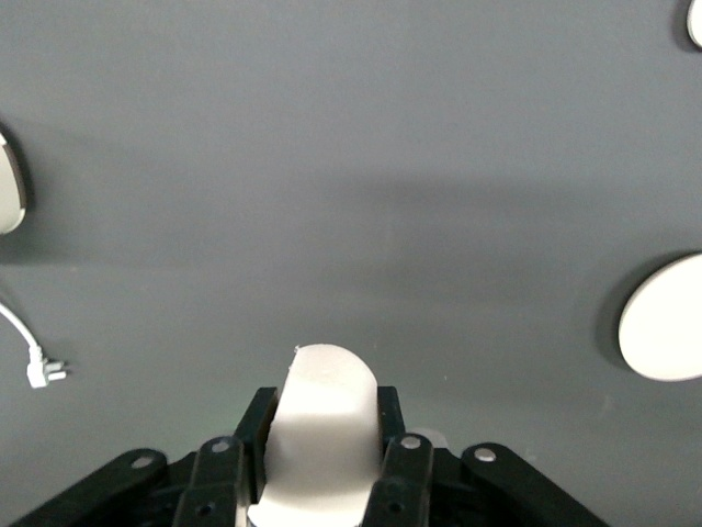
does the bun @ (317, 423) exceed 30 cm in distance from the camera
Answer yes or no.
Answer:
no
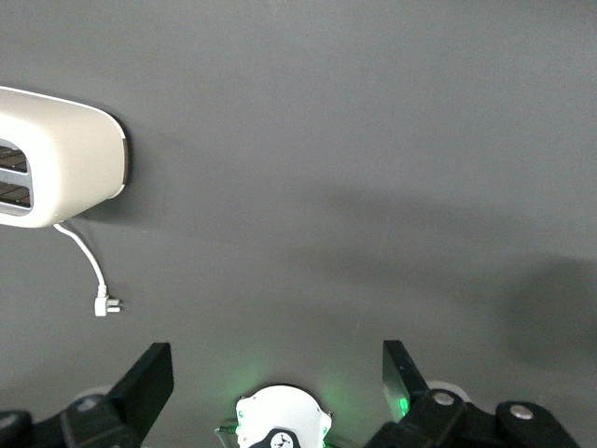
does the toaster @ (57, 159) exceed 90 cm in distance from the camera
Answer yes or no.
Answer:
no
